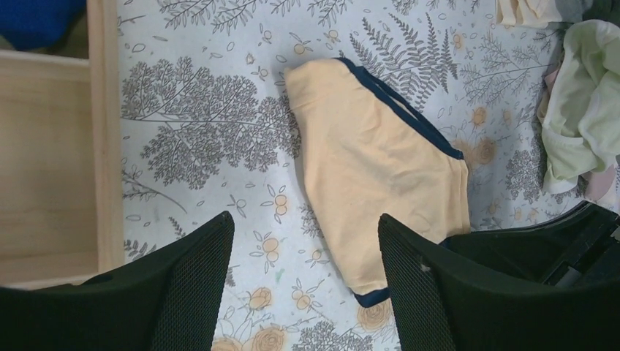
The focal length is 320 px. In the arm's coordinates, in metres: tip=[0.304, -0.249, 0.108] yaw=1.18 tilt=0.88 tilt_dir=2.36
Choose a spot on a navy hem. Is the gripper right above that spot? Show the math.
Navy hem: pixel (371, 82)
Spot straight below the gripper: (252, 194)
Offset right in the picture ≈ 0.098 m
Offset up in the picture ≈ 0.091 m
Picture right, in the arm's axes = (cos(yaw), sin(yaw)) = (cos(1.18), sin(1.18)) = (0.381, 0.925)
Picture up, in the arm's axes = (-sin(yaw), cos(yaw)) = (-0.925, 0.381)
Move = offset right × picture right + offset up × picture up = 0.098 × (0.381, 0.925) + 0.091 × (-0.925, 0.381) = (-0.047, 0.125) m
New position = tip + move = (0.304, -0.249) + (-0.047, 0.125) = (0.257, -0.124) m
Length of the move = √((-0.047)² + 0.125²) = 0.134 m
Lined up (within 0.02 m)? 0.134 ≥ 0.02, so no
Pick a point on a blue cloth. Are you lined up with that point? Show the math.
Blue cloth: pixel (35, 20)
Spot straight below the gripper: (252, 194)
Offset right in the picture ≈ -0.117 m
Offset up in the picture ≈ 0.097 m
Picture right, in the arm's axes = (cos(yaw), sin(yaw)) = (cos(1.18), sin(1.18)) = (0.381, 0.925)
Picture up, in the arm's axes = (-sin(yaw), cos(yaw)) = (-0.925, 0.381)
Move = offset right × picture right + offset up × picture up = -0.117 × (0.381, 0.925) + 0.097 × (-0.925, 0.381) = (-0.134, -0.071) m
New position = tip + move = (0.304, -0.249) + (-0.134, -0.071) = (0.170, -0.320) m
Length of the move = √((-0.134)² + (-0.071)²) = 0.152 m
Lined up (within 0.02 m)? 0.152 ≥ 0.02, so no
